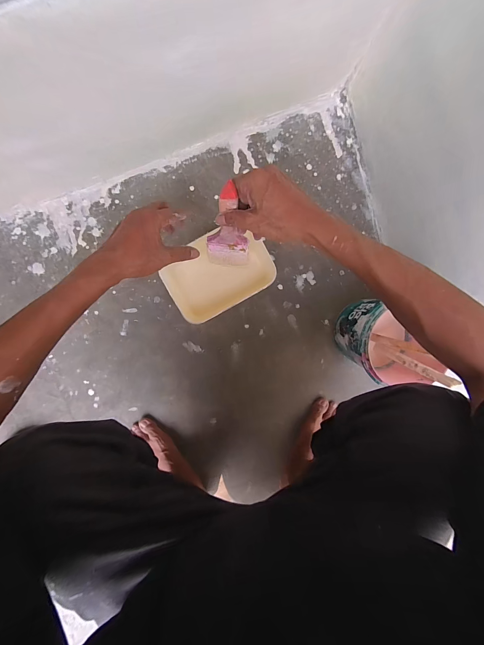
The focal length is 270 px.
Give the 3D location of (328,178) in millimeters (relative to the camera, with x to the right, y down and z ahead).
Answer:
(179, -299, 568)

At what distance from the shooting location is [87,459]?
28.7 cm

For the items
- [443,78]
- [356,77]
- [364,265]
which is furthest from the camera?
[356,77]

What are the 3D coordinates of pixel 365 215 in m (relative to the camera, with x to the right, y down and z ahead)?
(0.261, -0.228, 0.578)

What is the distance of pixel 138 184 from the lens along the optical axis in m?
0.537

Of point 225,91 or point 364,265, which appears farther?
point 225,91

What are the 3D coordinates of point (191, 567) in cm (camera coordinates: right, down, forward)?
(-5.8, 28.1, 31.4)

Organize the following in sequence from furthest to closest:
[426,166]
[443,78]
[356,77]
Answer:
[356,77]
[426,166]
[443,78]

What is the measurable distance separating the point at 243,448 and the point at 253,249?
0.431 meters

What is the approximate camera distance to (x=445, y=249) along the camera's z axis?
44.0 cm

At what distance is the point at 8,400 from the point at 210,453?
42.8 centimetres

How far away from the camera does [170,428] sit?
1.929 feet

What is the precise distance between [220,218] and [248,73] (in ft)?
0.987

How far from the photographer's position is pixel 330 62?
1.546 ft

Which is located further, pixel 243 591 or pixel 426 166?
pixel 426 166

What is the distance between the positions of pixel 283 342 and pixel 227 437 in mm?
244

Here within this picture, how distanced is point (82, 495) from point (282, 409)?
0.415 meters

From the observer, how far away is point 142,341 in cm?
57.0

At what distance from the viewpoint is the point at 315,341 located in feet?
1.966

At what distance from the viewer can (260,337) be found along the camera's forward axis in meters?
0.587

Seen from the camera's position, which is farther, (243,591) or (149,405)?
(149,405)

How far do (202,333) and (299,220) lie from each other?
1.110 feet

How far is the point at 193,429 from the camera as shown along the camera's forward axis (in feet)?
1.942
